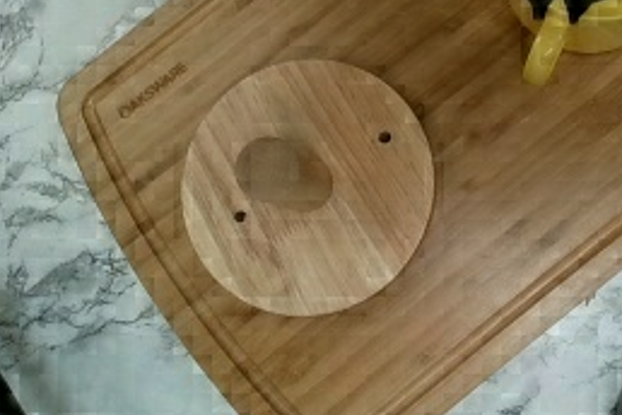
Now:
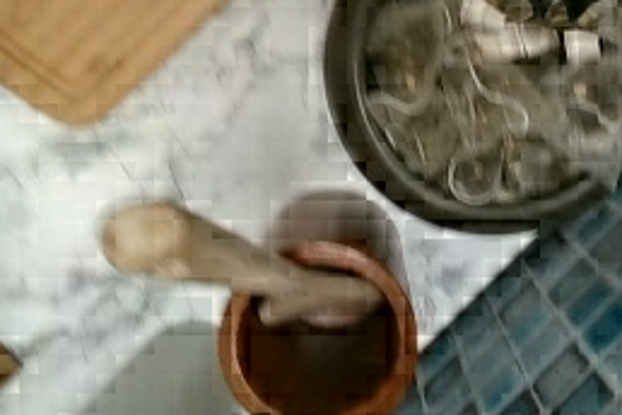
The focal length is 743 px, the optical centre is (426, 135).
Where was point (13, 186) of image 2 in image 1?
out of view
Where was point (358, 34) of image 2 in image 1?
out of view
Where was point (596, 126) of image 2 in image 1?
out of view
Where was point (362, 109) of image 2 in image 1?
out of view
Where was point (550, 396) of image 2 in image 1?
out of view
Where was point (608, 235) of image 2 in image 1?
out of view
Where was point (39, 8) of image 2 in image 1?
[311, 361]
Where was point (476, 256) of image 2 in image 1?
out of view
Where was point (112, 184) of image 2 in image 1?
out of view
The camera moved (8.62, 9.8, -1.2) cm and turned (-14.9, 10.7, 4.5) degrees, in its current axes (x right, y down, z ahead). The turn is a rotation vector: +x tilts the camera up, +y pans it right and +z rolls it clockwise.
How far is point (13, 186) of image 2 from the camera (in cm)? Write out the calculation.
In image 1: out of view, so can't triangulate
Depth ≈ 46.1 cm
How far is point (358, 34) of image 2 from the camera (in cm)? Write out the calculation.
In image 1: out of view, so can't triangulate
Depth ≈ 32.6 cm
